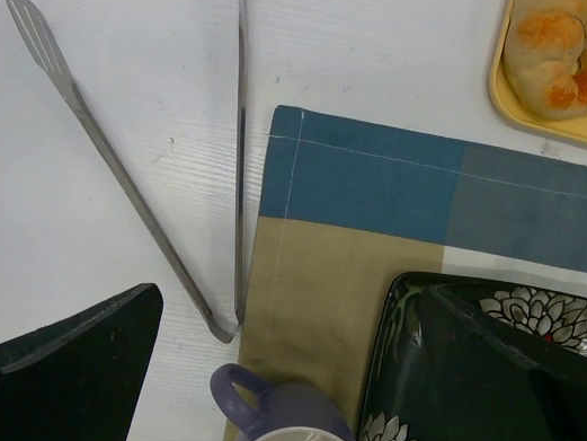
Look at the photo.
(1) How far forward is the dark plate at (536, 305), measured from the fingertips along where the gripper points?
[1] 1.1 centimetres
[2] 4.5 centimetres
[3] 2.2 centimetres
[4] 9.2 centimetres
Solution: 4
(2) How far forward is the placemat at (401, 181), measured from the fingertips along where the gripper points?
[1] 8.5 centimetres
[2] 16.6 centimetres
Solution: 2
(3) How far to the left or right of where the gripper is pointing is the placemat at (401, 181)?
[1] left by 7.6 centimetres
[2] right by 7.6 centimetres
Solution: 2
(4) In which lateral direction, left or right, does the dark plate at (536, 305) sit relative to the gripper?
[1] left
[2] right
Solution: 2
